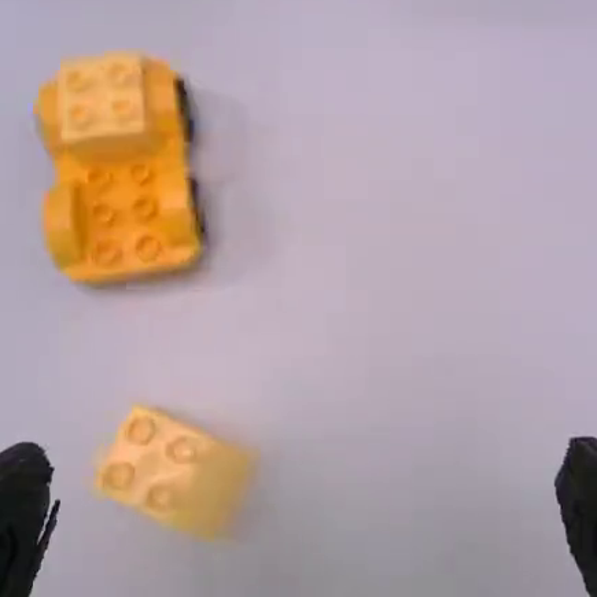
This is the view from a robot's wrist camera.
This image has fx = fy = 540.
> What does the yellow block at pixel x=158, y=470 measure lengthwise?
About 2.0 in.
